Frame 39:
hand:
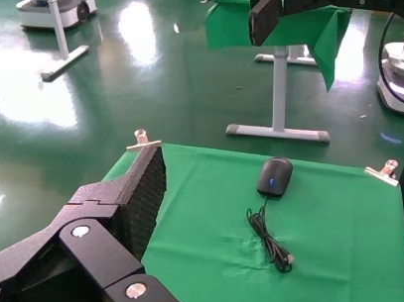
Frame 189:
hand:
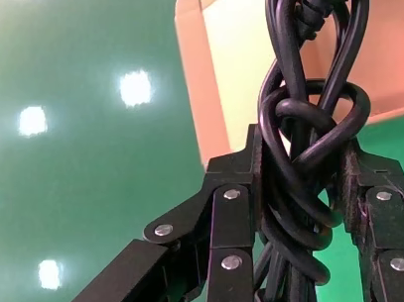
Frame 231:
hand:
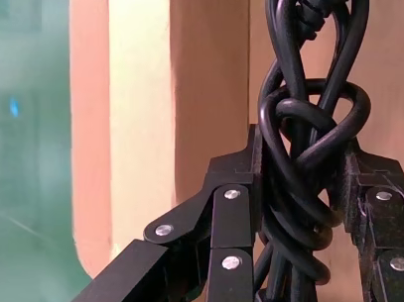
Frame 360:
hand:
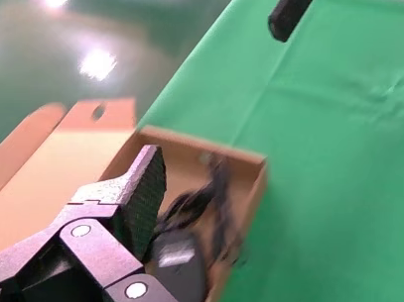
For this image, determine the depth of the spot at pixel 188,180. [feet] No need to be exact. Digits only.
2
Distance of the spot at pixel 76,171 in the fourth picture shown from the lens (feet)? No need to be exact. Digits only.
2
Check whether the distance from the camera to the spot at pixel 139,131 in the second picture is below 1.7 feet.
no
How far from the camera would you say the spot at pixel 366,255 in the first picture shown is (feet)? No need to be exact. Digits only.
2
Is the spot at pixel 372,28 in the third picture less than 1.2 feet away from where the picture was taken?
yes
